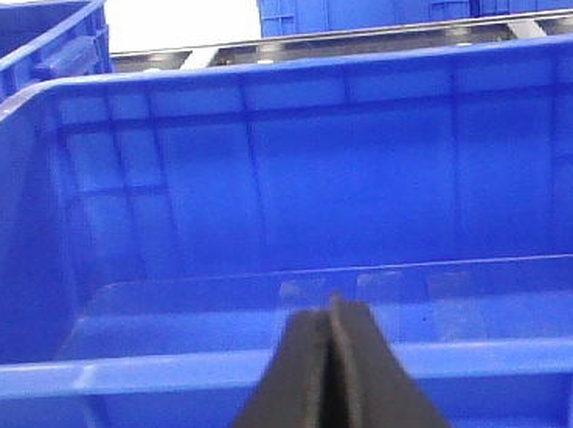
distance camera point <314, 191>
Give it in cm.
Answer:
53.4 cm
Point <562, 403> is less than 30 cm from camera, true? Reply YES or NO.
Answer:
YES
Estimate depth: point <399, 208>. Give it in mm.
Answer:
535 mm
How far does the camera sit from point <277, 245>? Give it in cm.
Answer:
55.8 cm
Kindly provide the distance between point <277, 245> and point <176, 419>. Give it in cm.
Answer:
33.0 cm
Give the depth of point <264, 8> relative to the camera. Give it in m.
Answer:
1.528 m
